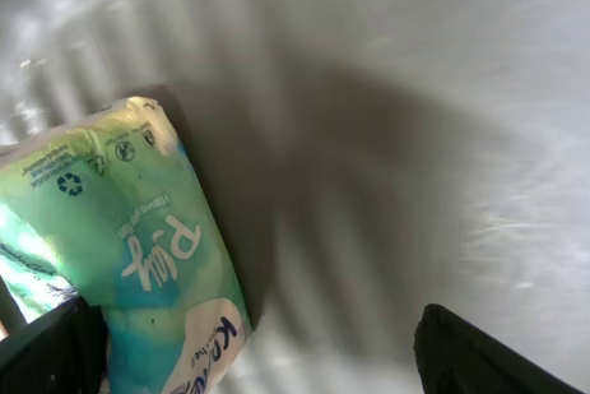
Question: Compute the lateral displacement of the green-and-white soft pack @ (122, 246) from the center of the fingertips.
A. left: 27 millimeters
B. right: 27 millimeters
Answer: A

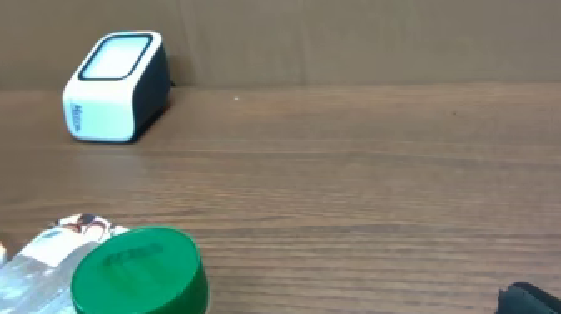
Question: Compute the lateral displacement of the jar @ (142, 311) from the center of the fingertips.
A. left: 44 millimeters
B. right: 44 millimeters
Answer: A

